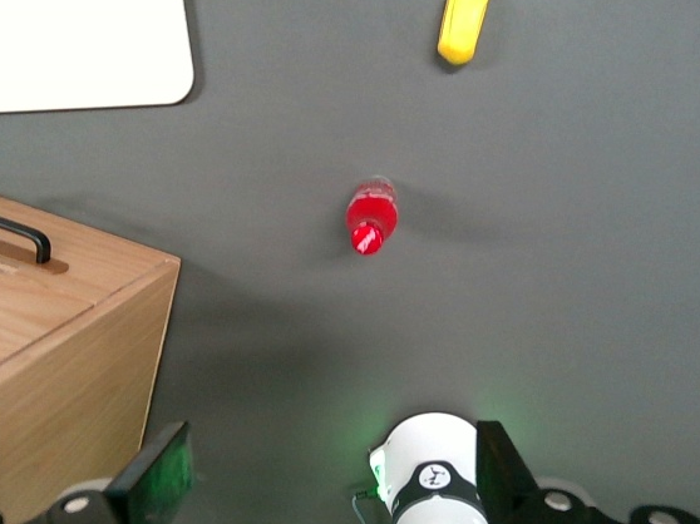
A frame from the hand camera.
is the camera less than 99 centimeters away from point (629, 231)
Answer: yes
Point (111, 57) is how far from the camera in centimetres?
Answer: around 55.6 centimeters
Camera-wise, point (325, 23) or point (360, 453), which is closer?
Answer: point (325, 23)
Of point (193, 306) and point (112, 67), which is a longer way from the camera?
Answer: point (193, 306)
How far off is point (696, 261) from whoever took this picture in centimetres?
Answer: around 58.0 centimeters
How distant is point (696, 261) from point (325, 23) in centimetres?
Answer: around 52.5 centimeters
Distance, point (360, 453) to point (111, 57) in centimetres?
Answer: around 61.2 centimeters
